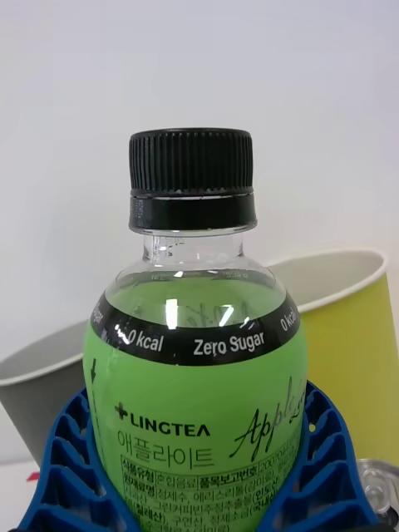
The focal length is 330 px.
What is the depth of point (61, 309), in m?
0.49
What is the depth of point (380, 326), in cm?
26.9
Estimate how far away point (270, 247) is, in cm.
41.9
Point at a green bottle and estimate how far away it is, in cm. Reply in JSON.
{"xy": [195, 379], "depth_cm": 7.4}
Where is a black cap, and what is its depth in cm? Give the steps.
Pixel: (190, 178)
Opposite edges: (191, 128), (192, 229)
Size in pixels = sqrt((192 - 191)^2 + (229 - 128)^2) = 101 px
Actual size: about 2.4 cm
Depth = focal length * actual size / size in pixels = 330 * 2.4 / 101 = 7.8 cm
